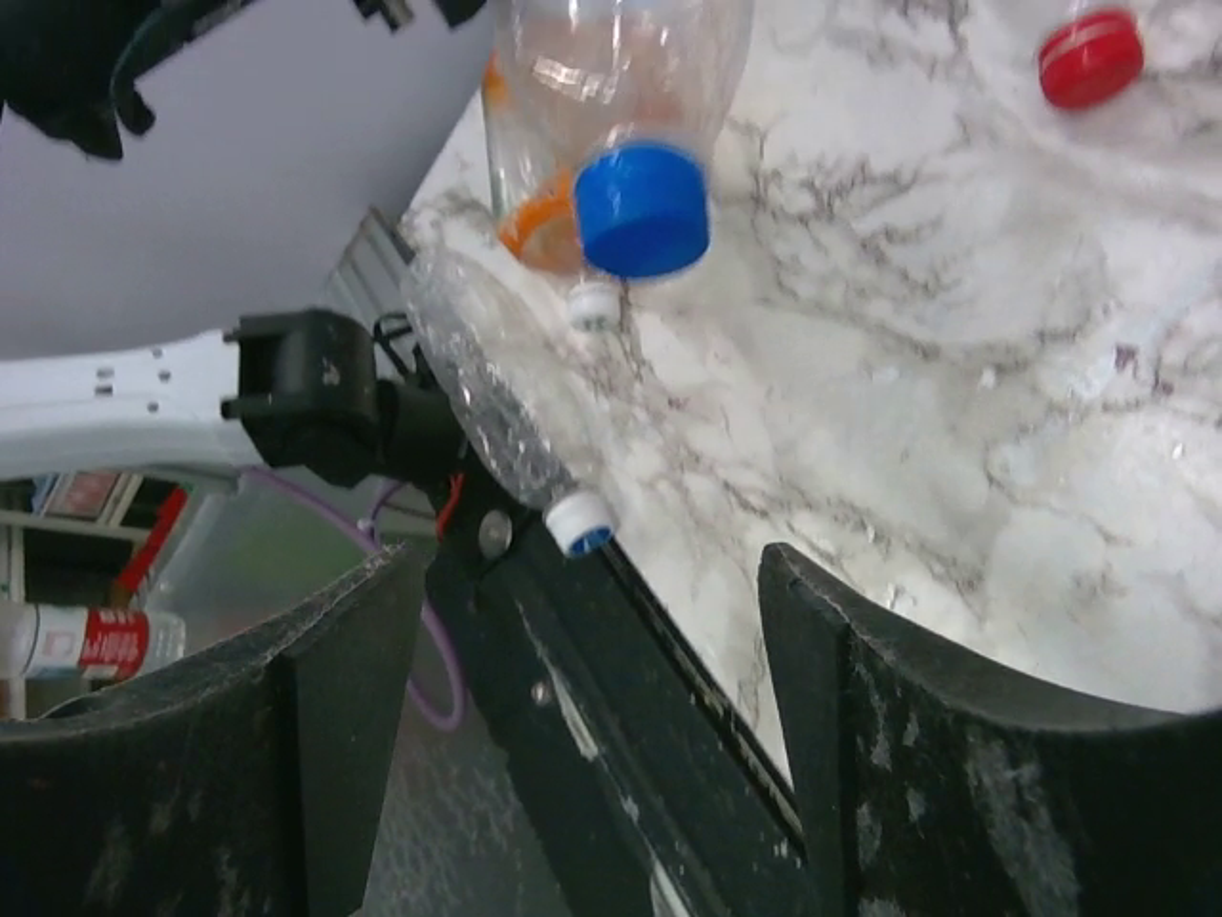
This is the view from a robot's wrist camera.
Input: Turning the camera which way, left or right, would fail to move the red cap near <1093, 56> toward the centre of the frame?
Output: Left
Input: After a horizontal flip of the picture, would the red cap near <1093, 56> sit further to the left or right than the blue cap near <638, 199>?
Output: Left
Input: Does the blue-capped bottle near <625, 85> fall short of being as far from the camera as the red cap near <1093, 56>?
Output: Yes
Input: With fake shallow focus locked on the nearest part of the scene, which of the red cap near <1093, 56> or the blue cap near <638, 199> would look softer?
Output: The red cap
